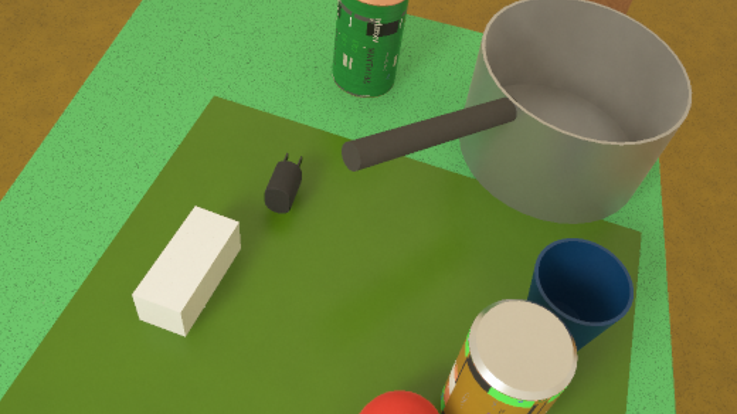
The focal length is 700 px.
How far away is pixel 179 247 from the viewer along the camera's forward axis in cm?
55.8

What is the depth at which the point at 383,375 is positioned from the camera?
21.56 inches

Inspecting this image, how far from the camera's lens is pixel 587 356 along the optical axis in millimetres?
574

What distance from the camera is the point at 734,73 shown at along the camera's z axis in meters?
1.85

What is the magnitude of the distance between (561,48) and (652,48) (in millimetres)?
97

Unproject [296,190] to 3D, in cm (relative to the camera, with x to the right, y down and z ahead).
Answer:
(-6.1, -1.4, 63.3)

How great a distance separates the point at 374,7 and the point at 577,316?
0.33m

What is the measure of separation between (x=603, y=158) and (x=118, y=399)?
0.42m

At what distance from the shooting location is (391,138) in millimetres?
511

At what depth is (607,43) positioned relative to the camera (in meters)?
0.71

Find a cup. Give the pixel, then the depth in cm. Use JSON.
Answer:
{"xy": [581, 287], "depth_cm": 57.9}

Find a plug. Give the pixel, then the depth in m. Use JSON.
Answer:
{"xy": [284, 186], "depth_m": 0.610}

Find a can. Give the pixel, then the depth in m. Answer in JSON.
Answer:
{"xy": [369, 27], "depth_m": 0.663}

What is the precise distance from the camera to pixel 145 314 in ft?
1.79

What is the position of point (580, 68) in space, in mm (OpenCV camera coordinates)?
(230, -150, 747)

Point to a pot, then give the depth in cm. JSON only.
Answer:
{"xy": [567, 88], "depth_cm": 77.1}

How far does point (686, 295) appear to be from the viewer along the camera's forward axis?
137.3 centimetres
